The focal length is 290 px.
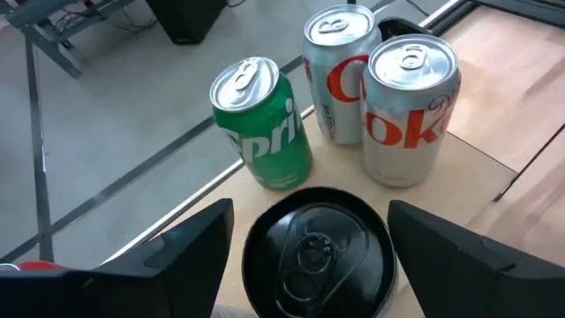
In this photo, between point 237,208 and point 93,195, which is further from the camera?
point 93,195

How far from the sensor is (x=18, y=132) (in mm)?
2097

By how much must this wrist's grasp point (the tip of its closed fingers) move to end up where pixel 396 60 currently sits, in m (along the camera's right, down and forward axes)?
(0.064, -0.086, 0.078)

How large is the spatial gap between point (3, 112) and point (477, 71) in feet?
10.49

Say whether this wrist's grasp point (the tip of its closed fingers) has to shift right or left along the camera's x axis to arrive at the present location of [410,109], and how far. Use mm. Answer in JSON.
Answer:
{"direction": "right", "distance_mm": 69}

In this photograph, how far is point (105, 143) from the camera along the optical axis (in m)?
1.79

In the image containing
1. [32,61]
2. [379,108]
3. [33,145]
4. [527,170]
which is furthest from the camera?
[32,61]

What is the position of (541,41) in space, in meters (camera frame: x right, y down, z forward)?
(0.338, -0.159, 0.374)

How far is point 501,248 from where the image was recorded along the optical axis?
67mm

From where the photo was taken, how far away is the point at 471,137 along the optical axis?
32.6 cm

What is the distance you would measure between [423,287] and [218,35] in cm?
233.0

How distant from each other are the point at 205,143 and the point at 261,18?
1.13 m

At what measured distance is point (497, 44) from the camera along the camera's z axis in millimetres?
388

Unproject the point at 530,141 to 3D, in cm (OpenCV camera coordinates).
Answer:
(26.6, -2.2, 30.7)

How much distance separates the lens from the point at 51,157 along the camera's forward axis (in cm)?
184.8

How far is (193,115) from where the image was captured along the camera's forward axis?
5.654 ft

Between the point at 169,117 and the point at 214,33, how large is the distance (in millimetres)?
824

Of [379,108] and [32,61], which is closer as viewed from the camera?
[379,108]

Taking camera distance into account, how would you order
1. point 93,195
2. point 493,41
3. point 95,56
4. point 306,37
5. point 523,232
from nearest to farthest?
point 306,37 → point 523,232 → point 493,41 → point 93,195 → point 95,56

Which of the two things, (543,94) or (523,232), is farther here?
(543,94)

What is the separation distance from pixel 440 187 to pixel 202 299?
0.805ft

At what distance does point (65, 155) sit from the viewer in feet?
5.97

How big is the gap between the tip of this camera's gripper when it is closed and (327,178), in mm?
184

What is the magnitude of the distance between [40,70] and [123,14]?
89.2 cm

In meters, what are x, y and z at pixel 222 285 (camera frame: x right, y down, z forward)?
(-0.058, 0.113, 0.260)

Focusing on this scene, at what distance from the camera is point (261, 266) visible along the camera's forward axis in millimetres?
89

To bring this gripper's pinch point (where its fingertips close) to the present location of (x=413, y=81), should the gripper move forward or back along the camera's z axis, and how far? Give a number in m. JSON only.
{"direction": "forward", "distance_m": 0.066}
